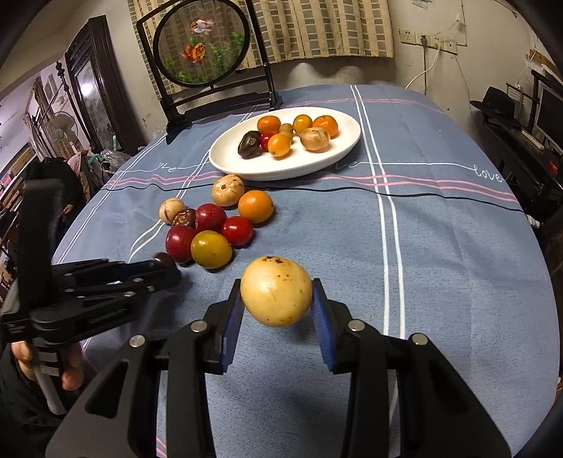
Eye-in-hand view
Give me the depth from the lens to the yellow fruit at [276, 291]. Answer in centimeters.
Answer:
9.8
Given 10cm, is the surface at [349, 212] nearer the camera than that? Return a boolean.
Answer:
False
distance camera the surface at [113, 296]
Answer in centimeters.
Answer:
10.7
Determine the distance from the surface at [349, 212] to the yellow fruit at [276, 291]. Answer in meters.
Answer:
0.155
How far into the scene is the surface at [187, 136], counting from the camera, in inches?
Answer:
20.5
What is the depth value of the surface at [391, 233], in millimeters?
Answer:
192
